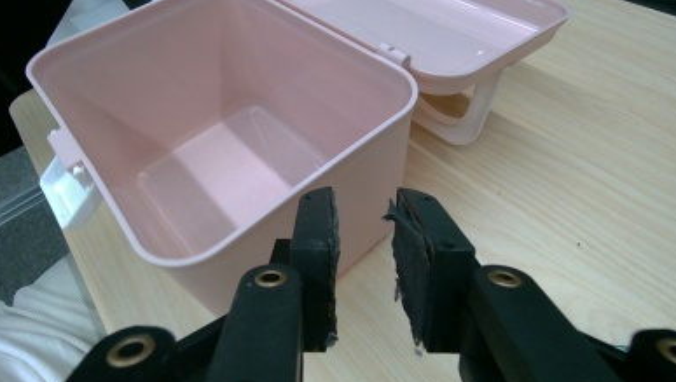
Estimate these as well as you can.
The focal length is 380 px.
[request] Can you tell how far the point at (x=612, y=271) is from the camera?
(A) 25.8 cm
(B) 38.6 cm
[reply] A
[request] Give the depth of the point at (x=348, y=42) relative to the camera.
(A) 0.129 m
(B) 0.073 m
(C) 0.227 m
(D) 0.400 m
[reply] C
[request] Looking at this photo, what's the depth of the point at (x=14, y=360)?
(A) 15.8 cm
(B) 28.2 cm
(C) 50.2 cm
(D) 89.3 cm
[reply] B
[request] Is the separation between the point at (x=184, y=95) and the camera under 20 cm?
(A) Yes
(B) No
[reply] B
